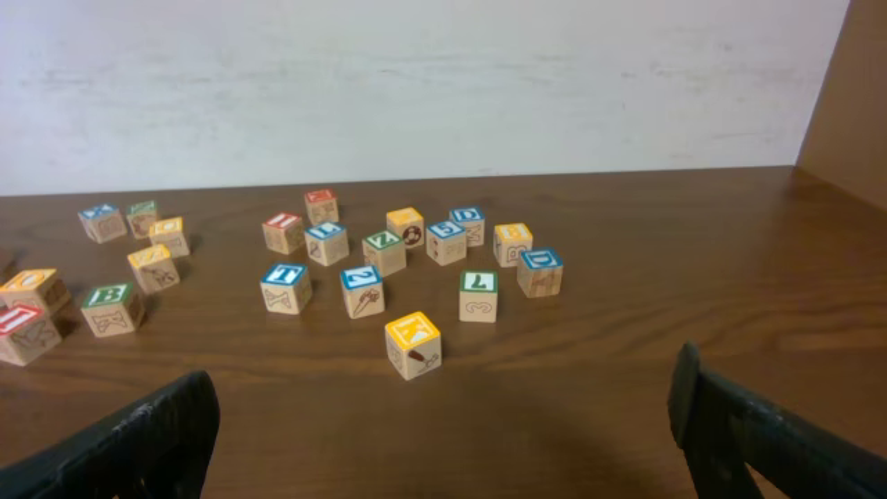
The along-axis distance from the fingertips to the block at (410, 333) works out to 0.184 m.
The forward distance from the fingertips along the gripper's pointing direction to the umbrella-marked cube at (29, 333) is 0.199 m.
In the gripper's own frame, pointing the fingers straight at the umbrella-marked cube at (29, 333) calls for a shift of 0.304 m left and 0.123 m down.
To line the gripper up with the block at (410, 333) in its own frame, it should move 0.021 m left and 0.110 m down.
